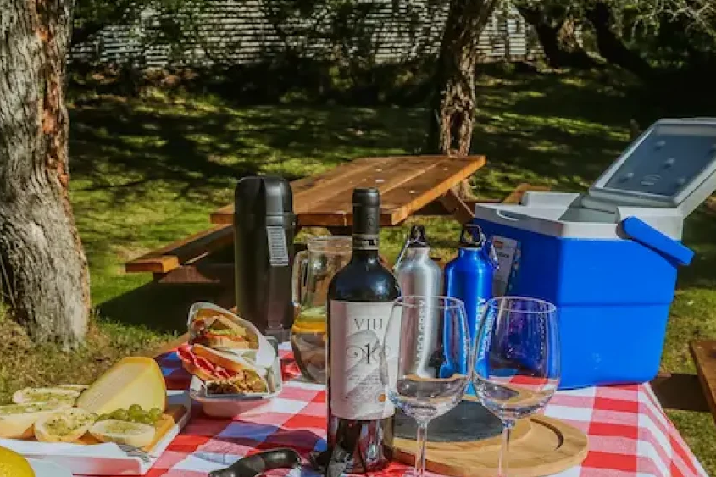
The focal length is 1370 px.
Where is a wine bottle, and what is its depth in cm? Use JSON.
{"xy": [360, 343], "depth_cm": 143.5}
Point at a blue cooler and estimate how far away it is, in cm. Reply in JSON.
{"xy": [617, 243], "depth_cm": 186.0}
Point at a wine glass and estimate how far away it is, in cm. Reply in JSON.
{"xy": [514, 380], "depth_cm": 143.2}
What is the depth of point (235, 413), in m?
1.705
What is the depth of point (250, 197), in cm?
225.2
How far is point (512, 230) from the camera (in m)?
1.978
